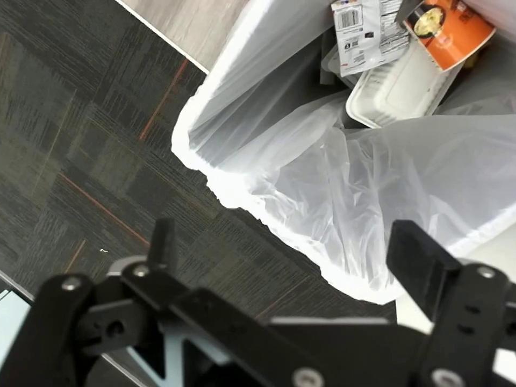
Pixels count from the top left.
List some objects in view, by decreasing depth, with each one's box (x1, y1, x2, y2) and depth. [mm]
white plastic tray: [322, 45, 361, 89]; 832 mm
white food wrapper: [332, 0, 410, 77]; 718 mm
white plastic tray: [346, 40, 462, 128]; 705 mm
orange paper cup: [405, 0, 496, 71]; 632 mm

